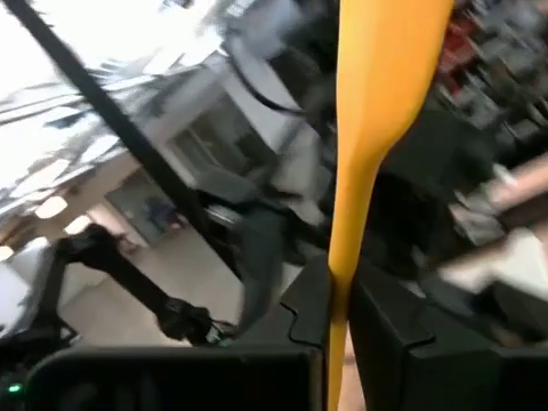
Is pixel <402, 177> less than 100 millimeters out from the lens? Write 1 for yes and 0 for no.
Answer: 0
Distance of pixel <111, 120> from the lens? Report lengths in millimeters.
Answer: 661
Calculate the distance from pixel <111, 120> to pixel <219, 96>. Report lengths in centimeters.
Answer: 443.1
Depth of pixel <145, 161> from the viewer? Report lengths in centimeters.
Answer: 67.7
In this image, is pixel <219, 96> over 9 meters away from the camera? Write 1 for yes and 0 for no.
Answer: 0
